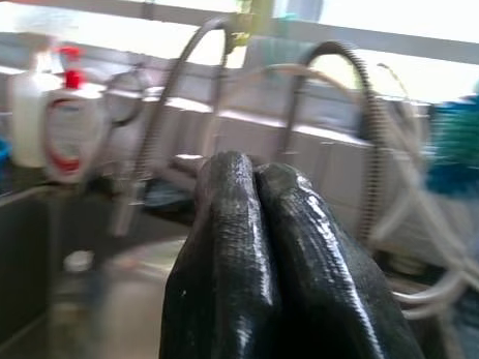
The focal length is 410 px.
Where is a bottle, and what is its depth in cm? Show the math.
Position in the image: (77, 125)
Edge pixels: (46, 114), (106, 114)
Apparent span = 106 - 46 = 60 px
Physical span ≈ 8.3 cm
Distance = focal length · physical span / apparent span = 410 · 8.3 / 60 = 56.7 cm
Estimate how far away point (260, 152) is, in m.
0.541
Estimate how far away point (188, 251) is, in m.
0.063
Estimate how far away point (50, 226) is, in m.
0.616
